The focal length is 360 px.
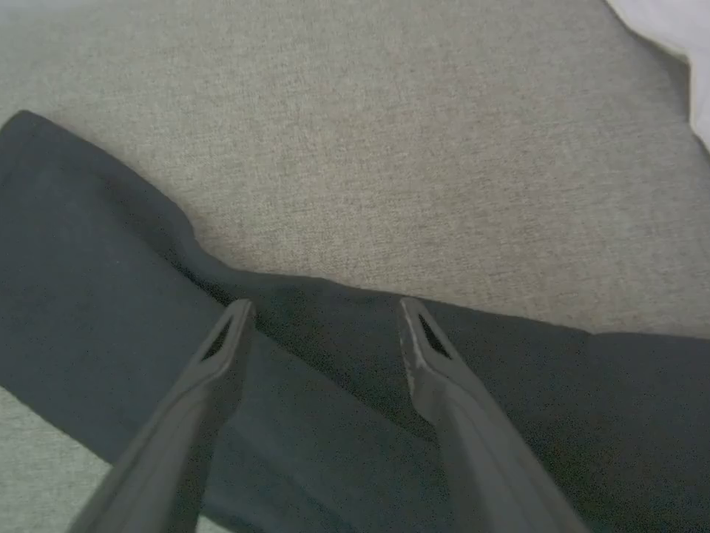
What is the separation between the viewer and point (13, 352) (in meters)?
0.144

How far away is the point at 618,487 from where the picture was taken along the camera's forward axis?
125 mm

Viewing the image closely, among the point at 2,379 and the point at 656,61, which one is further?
the point at 656,61

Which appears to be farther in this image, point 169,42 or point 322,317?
point 169,42

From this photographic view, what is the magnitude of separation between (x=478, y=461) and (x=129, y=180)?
0.177 m

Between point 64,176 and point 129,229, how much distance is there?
4.6 cm

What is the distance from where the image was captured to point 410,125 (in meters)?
0.170

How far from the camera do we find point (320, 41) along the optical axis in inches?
7.52

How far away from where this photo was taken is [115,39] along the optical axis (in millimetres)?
201

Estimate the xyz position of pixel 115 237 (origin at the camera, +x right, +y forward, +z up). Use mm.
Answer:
(-103, 153, 12)

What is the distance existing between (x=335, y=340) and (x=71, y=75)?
0.209 m

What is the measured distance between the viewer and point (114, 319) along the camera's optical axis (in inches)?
5.77

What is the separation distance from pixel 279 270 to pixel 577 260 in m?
0.119

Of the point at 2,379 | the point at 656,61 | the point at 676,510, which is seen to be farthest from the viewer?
the point at 656,61

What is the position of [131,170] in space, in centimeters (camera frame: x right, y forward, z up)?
(-10.6, 16.7, 4.5)

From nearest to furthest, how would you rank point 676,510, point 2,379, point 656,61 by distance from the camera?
point 676,510 < point 2,379 < point 656,61

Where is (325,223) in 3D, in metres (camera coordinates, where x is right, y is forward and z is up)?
(-0.013, 0.155, 0.018)

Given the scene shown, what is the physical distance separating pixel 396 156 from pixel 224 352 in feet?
0.383

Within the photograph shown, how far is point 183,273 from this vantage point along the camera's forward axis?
0.153 meters

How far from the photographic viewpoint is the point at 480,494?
0.058 m

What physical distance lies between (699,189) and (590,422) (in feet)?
0.364

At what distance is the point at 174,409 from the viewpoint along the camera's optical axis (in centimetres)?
6.8

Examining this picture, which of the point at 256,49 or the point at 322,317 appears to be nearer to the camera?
the point at 322,317
